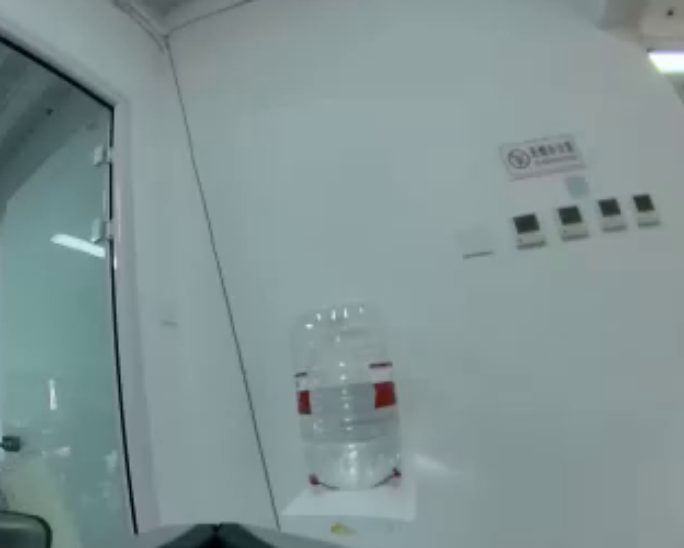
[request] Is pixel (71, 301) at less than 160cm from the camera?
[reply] yes
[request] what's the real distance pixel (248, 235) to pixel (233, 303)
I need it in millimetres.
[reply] About 256mm.
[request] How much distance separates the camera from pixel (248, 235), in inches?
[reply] 46.7in or so.
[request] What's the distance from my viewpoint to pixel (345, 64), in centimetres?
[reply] The camera is 131.2cm from pixel (345, 64).
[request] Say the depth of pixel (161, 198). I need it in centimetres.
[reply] The camera is 125.8cm from pixel (161, 198).
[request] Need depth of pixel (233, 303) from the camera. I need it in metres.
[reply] Around 1.126m.
